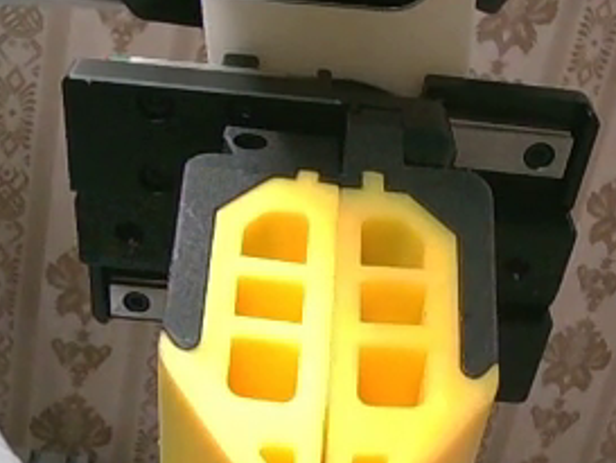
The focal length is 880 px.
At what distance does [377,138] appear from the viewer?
157 millimetres

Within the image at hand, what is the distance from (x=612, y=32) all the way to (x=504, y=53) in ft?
0.286

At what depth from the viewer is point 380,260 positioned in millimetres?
148

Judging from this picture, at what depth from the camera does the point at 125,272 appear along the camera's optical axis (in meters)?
0.194

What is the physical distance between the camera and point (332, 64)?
0.184 metres

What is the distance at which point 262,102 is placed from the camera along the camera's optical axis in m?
0.164

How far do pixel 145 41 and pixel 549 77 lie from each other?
0.310 metres

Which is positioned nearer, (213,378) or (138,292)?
(213,378)

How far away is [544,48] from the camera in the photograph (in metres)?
0.700

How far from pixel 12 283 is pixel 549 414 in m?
0.479

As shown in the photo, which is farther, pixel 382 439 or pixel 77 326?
pixel 77 326

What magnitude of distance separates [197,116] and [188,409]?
64mm

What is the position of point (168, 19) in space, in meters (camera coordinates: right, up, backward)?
(-0.040, 0.060, -0.264)

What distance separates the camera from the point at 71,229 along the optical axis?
686 millimetres

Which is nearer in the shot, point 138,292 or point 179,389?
point 179,389

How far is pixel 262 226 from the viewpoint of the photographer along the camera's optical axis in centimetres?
14.4

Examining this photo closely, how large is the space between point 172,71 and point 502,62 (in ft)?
1.857

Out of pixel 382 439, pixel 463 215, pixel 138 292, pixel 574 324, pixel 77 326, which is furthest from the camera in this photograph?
pixel 574 324

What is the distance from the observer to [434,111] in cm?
16.4

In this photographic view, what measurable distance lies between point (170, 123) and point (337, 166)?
0.109 ft

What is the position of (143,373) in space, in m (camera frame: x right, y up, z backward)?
(-0.137, -0.119, -0.725)

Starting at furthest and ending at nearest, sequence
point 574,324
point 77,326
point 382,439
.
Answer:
point 574,324 → point 77,326 → point 382,439

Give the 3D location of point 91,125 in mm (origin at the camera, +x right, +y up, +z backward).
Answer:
(-40, 19, -168)
